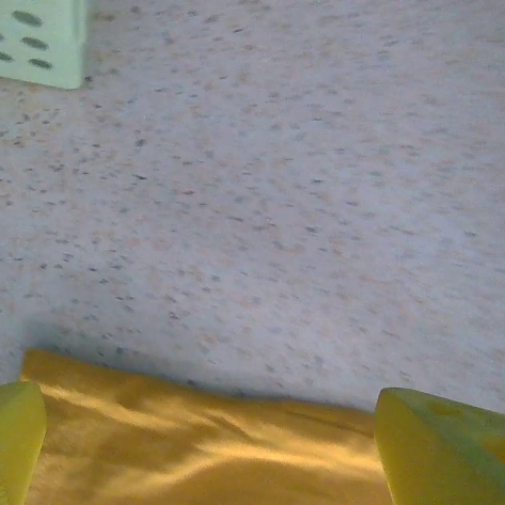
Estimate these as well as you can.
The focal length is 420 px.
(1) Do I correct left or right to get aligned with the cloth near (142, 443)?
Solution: left
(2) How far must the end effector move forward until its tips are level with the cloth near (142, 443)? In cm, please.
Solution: 5.2 cm
